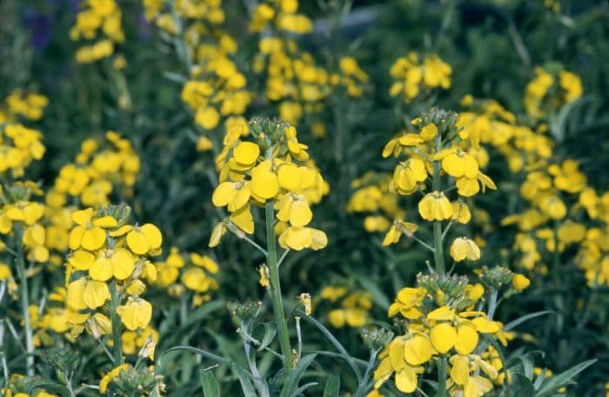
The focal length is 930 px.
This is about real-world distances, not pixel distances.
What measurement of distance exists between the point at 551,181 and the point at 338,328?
1046 mm

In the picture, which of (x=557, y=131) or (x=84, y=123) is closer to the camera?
(x=557, y=131)

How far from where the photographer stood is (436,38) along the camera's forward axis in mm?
6062

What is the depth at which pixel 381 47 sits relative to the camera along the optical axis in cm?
643

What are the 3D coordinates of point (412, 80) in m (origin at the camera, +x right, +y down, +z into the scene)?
(0.44, -0.48, 3.79)

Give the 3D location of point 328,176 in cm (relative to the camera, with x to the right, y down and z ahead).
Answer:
(11, -10, 429)

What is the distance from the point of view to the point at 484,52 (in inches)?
224

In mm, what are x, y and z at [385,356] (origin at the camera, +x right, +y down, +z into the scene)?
(198, 384, 2262)

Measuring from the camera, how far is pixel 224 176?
2.29 m

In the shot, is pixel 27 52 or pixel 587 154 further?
pixel 27 52

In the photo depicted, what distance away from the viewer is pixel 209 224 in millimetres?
4305

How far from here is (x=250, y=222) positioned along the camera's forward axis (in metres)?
2.28

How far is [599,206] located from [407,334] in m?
1.55

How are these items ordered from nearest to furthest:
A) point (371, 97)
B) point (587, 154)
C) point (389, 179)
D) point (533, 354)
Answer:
point (533, 354) < point (389, 179) < point (587, 154) < point (371, 97)

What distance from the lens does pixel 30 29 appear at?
23.5 feet

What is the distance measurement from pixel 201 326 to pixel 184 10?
157 cm

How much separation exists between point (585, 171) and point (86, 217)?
8.79ft

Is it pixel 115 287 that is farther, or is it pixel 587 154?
pixel 587 154

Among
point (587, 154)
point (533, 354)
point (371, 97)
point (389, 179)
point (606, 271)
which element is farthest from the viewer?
point (371, 97)

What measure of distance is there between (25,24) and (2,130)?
4.21 meters

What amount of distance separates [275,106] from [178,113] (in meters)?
0.65

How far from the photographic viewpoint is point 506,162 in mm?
4105

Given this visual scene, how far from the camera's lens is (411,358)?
2.05 metres
